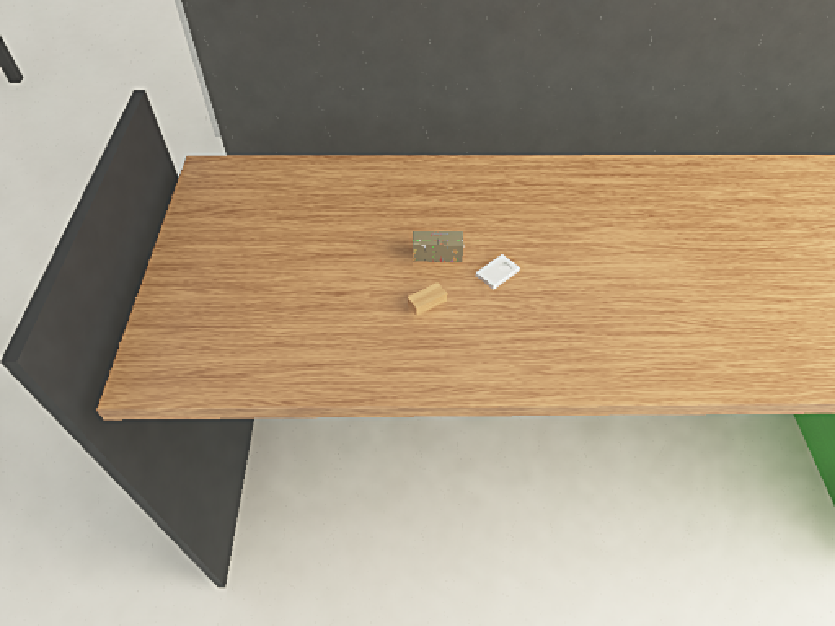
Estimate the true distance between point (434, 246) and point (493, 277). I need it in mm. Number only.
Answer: 106
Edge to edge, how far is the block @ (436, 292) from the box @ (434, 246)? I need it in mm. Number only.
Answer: 60
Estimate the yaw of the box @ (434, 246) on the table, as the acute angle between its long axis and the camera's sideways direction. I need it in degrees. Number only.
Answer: 0
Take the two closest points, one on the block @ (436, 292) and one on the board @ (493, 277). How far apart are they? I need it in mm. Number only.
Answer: 69
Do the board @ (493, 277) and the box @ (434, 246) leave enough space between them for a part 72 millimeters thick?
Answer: No.
